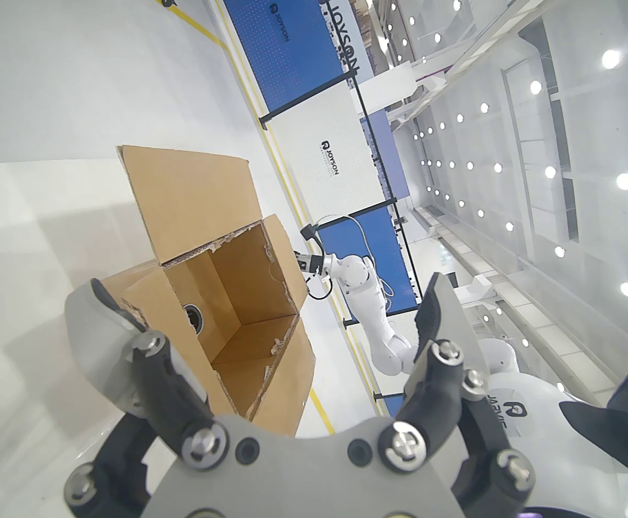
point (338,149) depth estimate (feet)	10
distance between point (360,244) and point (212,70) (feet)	8
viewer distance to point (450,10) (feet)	17
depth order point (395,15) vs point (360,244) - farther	point (395,15)
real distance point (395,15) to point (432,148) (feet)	11
